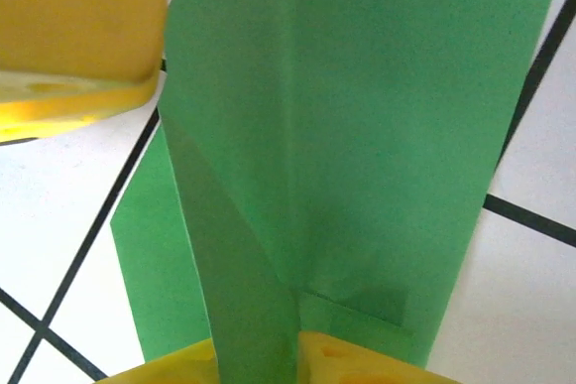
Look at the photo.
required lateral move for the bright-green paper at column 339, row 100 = right
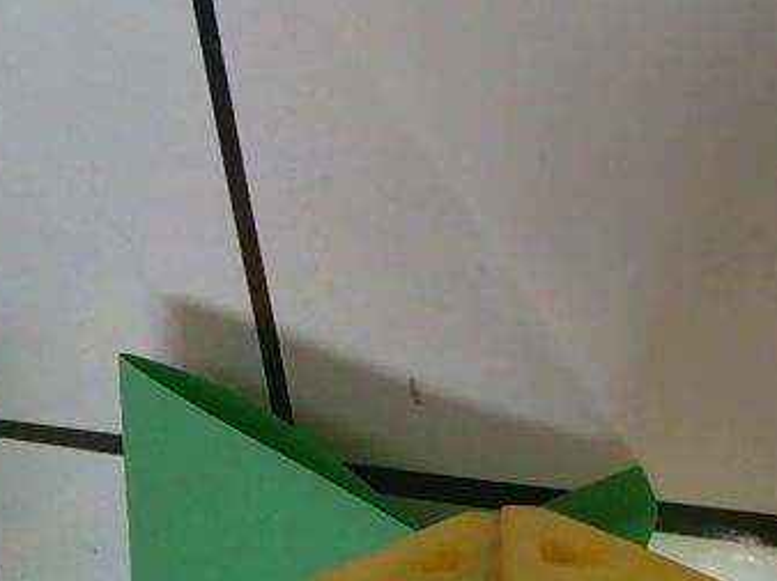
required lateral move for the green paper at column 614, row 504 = right
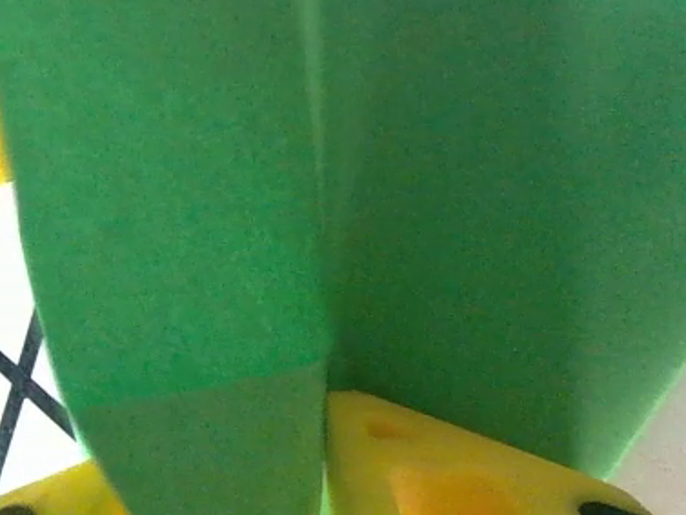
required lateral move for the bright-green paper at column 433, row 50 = right
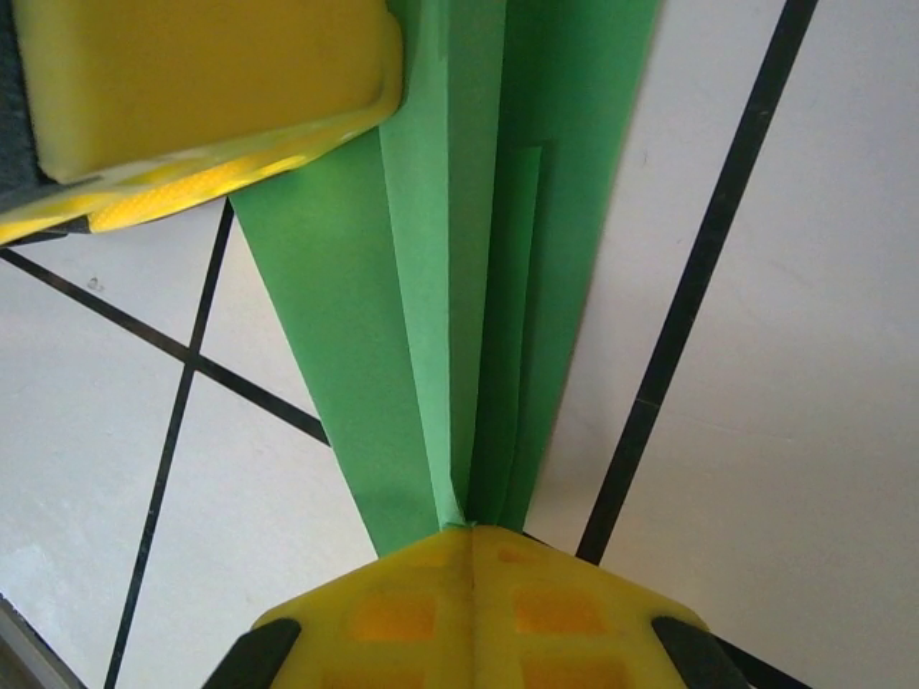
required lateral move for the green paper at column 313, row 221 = left
